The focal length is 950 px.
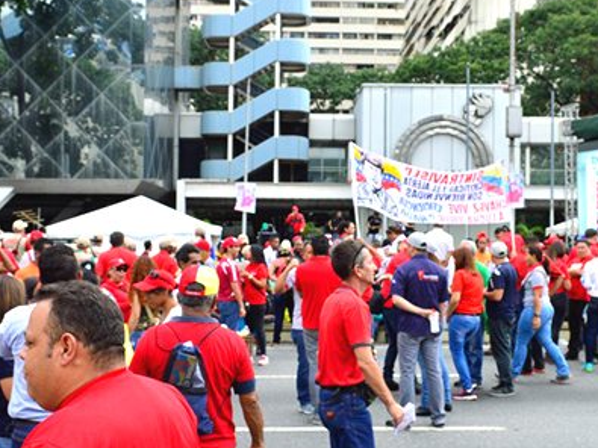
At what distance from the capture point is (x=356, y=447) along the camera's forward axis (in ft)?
18.1

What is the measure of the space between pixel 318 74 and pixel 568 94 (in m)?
23.3

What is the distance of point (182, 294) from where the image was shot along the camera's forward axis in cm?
476

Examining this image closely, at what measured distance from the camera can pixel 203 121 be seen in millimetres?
48091

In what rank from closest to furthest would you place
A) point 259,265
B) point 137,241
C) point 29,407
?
point 29,407, point 259,265, point 137,241

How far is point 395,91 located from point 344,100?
30.7 meters

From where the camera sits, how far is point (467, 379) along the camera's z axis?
10.8 meters

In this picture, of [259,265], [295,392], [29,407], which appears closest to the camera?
[29,407]

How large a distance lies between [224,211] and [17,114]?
41.8 feet

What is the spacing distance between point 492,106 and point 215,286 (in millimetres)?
37817

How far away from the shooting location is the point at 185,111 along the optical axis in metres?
51.2

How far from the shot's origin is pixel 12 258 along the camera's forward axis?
11.6 metres

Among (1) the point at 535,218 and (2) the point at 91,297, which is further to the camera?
(1) the point at 535,218

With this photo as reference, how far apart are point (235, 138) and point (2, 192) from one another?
16126mm

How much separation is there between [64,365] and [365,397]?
11.5 ft

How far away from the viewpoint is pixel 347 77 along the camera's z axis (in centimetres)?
7021

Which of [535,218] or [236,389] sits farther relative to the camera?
[535,218]

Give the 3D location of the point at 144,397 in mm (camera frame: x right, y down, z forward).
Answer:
(-398, 447, 2443)

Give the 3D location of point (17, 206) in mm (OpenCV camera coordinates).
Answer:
(-11115, -684, 37610)

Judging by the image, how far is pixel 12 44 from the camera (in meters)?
35.7

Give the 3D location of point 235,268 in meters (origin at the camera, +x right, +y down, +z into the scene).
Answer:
(-0.85, 0.60, 12.74)

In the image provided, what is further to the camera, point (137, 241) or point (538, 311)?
point (137, 241)

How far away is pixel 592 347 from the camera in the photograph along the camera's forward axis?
13163 millimetres
